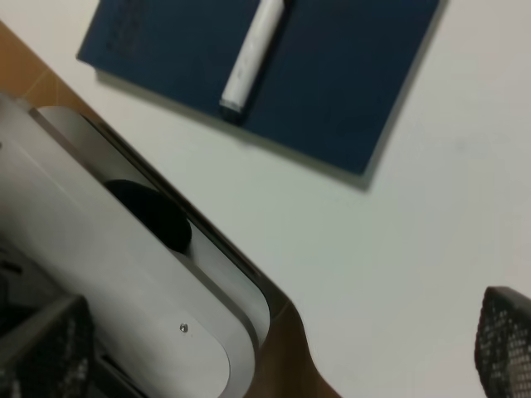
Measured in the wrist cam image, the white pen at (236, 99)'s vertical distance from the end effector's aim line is 1.3 cm up.
